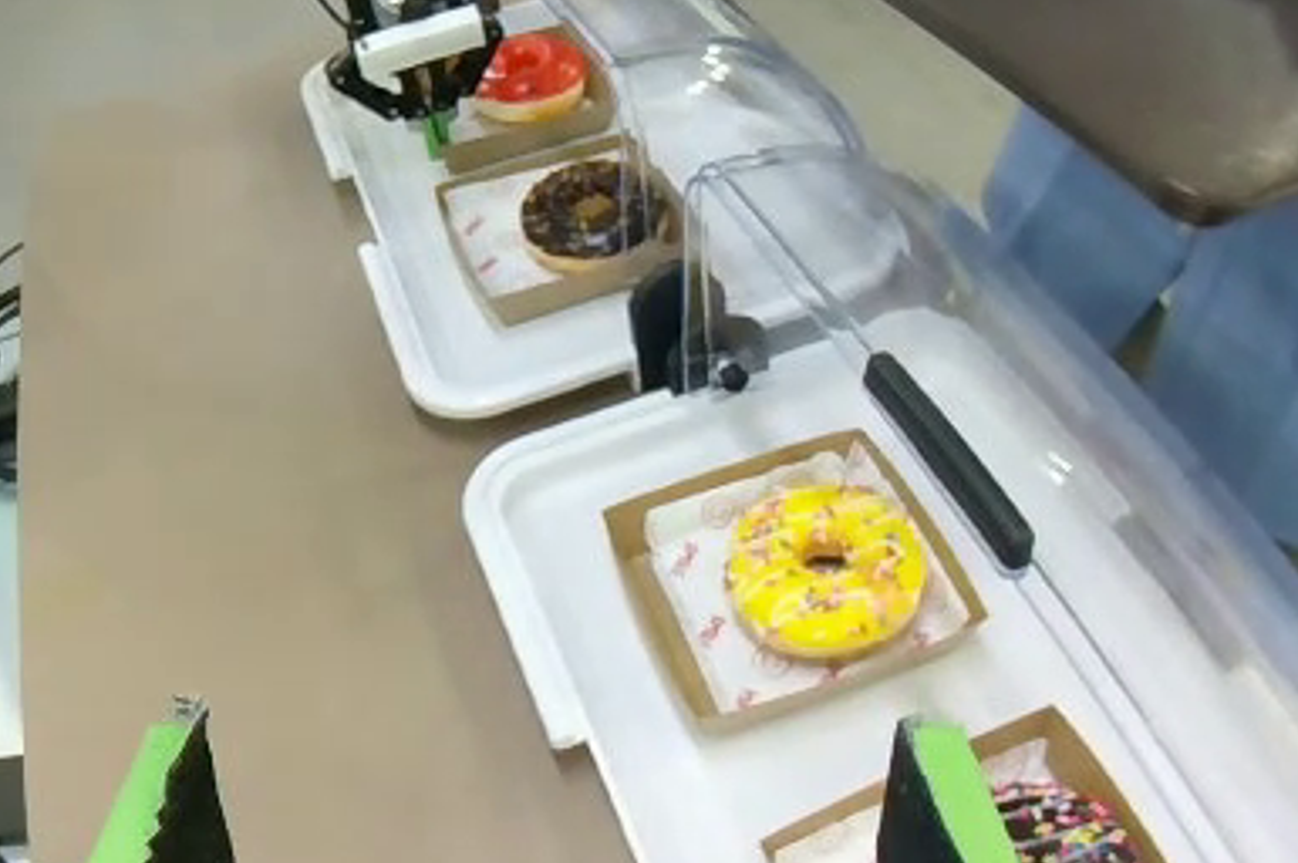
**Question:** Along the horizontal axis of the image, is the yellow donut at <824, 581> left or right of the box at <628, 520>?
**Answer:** right

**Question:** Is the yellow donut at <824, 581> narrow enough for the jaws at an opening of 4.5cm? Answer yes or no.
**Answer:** no

